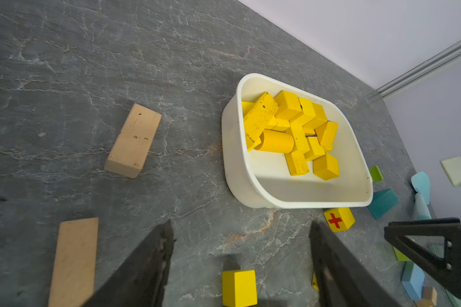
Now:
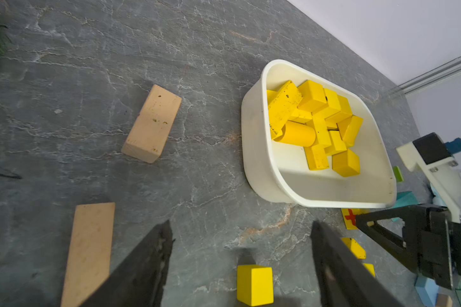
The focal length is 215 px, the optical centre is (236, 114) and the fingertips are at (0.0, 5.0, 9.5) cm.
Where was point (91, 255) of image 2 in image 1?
[76, 269]
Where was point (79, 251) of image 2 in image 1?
[63, 267]
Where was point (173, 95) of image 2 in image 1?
[152, 112]
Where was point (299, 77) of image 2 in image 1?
[274, 88]
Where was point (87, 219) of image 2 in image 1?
[71, 235]
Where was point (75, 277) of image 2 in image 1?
[60, 292]
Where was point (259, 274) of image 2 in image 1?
[242, 278]
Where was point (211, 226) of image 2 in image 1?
[195, 234]
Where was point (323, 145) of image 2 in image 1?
[302, 151]
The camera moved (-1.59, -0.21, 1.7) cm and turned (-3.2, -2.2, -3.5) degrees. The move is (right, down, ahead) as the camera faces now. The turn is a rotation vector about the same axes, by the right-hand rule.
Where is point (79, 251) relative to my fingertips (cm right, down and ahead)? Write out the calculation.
In image 1: (63, 267)
Lens distortion: small, but non-square pixels can throw off triangulation
Depth: about 14.3 cm
Right of the camera: about -10.5 cm
Down from the camera: about 8.6 cm
From the fingertips = (right, down, depth) - fingertips = (-10.5, 8.6, 14.3) - (0.0, 5.0, 9.5) = (-10.5, 3.6, 4.8) cm
Between the fingers? no
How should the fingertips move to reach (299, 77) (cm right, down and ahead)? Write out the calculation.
In image 1: (274, 88)
Lens distortion: small
Without the rotation = (274, 88) rotated by (3.2, 2.2, 3.5) degrees = (285, 78)
Shift in x = 285 - 299 = -14 px
Pixels from centre = 285 - 236 = 49 px
Depth = (focal length * move right - pixels from centre * move ahead) / shift = (215 * (-1.59) - 49 * 1.7) / (-14) = (-341.85 - 83.3) / (-14) = -425.15 / (-14) = 30.4 cm
Right of the camera: about 8.9 cm
Down from the camera: about -4.9 cm
From the fingertips = (right, down, depth) - fingertips = (8.9, -4.9, 30.4) - (0.0, 5.0, 9.5) = (8.9, -9.9, 20.9) cm
Between the fingers? no
